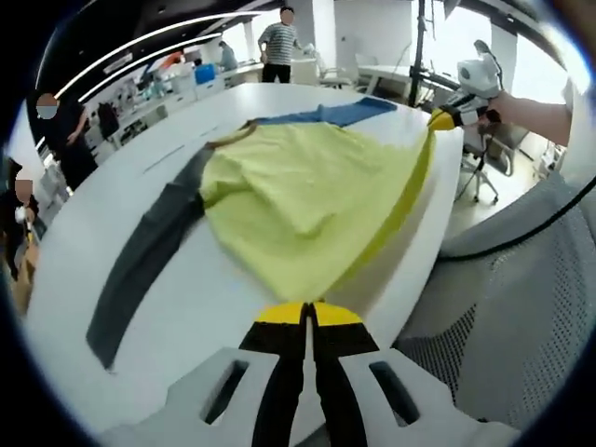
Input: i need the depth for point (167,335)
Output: About 13.4 cm from the camera.
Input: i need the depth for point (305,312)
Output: About 9.9 cm from the camera.
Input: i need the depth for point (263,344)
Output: About 6.6 cm from the camera.
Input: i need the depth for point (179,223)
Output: About 21.9 cm from the camera.
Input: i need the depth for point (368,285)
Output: About 16.3 cm from the camera.
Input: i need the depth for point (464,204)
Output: About 121.5 cm from the camera.
